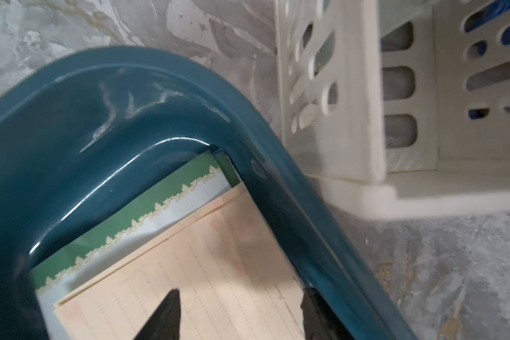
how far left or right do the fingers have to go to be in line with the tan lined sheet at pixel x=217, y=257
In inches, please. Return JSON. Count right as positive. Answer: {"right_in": -0.6}
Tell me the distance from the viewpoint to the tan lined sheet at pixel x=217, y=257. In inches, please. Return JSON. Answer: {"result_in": 4.6}
